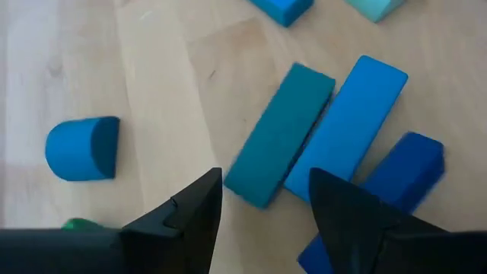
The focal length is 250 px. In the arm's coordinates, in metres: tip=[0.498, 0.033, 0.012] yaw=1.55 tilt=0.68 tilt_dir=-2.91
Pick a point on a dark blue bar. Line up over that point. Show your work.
Dark blue bar: at (396, 171)
Going straight down, the gripper lands at: (269, 183)
Gap right in the image: about 0.052 m
Gap up in the image: about 0.003 m
Image right, in the arm's axes = (cos(yaw), sin(yaw)) = (cos(1.55), sin(1.55)) = (0.021, 1.000)
Image up, in the arm's axes = (-sin(yaw), cos(yaw)) = (-1.000, 0.021)
Move = gap right * image right + gap up * image up = 0.052 * (0.021, 1.000) + 0.003 * (-1.000, 0.021) = (-0.002, 0.052) m
Target = tip + move = (0.498, 0.033) + (-0.002, 0.052) = (0.496, 0.085) m
Length of the move = sqrt((-0.002)^2 + 0.052^2) = 0.052 m
Lined up to begin with (within 0.02 m)? 0.052 >= 0.02, so no
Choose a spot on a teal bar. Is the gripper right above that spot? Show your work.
Teal bar: at (278, 148)
Going straight down, the gripper lands at: (269, 183)
Gap right in the image: about 0.005 m
Gap up in the image: about 0.016 m
Image right, in the arm's axes = (cos(yaw), sin(yaw)) = (cos(1.55), sin(1.55)) = (0.021, 1.000)
Image up, in the arm's axes = (-sin(yaw), cos(yaw)) = (-1.000, 0.021)
Move = gap right * image right + gap up * image up = 0.005 * (0.021, 1.000) + 0.016 * (-1.000, 0.021) = (-0.016, 0.005) m
Target = tip + move = (0.498, 0.033) + (-0.016, 0.005) = (0.482, 0.038) m
Length of the move = sqrt((-0.016)^2 + 0.005^2) = 0.017 m
Lined up (within 0.02 m)? 0.017 < 0.02, so yes
